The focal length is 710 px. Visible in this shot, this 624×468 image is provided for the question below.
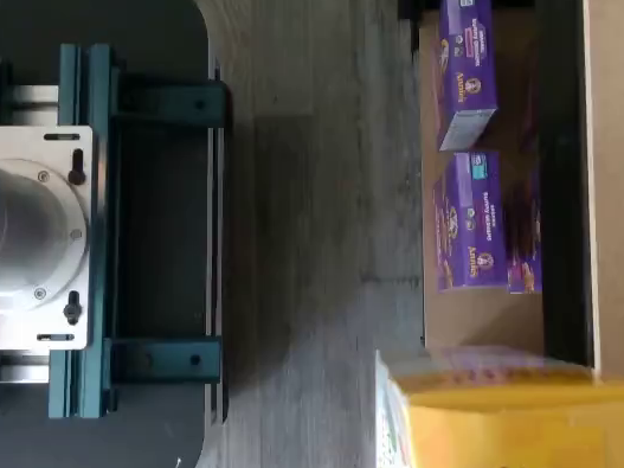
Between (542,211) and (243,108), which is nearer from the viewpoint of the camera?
(542,211)

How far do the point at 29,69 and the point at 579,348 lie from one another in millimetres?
606

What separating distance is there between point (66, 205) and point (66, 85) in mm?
111

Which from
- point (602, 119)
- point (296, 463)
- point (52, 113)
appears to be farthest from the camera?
point (296, 463)

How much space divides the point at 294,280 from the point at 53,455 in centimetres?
43.2

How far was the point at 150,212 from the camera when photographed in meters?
0.69

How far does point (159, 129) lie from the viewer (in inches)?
27.50

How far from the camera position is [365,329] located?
100.3cm

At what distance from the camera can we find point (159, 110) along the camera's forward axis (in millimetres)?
675

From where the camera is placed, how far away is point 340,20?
1.06 meters

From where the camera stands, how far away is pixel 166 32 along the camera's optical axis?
0.71 m

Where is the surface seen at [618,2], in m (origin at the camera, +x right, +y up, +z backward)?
(0.122, 0.091, -0.282)

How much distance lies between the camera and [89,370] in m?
0.60

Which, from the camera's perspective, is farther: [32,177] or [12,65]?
[12,65]

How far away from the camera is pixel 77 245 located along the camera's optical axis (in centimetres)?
59.9

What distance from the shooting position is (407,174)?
3.375 feet

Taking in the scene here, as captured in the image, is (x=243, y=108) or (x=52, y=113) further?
(x=243, y=108)

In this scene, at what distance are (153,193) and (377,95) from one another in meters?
0.46

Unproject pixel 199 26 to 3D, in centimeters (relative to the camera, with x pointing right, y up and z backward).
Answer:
(-10.9, 20.2, -71.1)

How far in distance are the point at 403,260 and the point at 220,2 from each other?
1.528 ft

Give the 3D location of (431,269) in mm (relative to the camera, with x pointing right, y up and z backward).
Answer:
(159, -47, -942)

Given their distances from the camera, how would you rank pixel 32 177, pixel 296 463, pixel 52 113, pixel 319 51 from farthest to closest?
pixel 319 51, pixel 296 463, pixel 52 113, pixel 32 177

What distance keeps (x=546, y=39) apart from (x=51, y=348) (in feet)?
1.51
